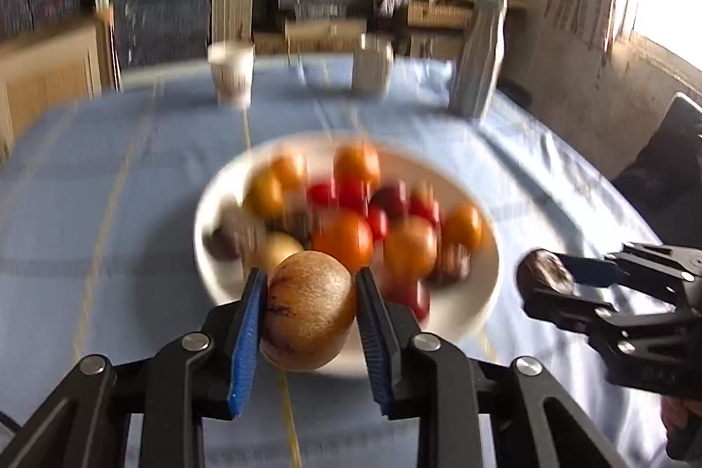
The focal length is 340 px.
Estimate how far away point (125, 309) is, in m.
0.24
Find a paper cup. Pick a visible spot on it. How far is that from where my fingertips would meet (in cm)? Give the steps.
Where the fingertips would meet: pixel (308, 282), depth: about 13.1 cm
Paper cup: pixel (229, 58), depth: about 46.2 cm
Forward = object depth - fingertip depth = 46.2 - 13.1 = 33.1 cm
Right of the fingertips: about -11.6 cm
Down from the fingertips: about -23.0 cm
Total distance = sqrt(forward^2 + right^2 + down^2) = sqrt(33.1^2 + (-11.6)^2 + (-23.0)^2) = 41.9 cm
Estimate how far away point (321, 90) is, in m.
0.57
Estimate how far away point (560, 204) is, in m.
0.34
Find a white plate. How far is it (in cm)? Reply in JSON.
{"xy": [461, 307], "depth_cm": 23.1}
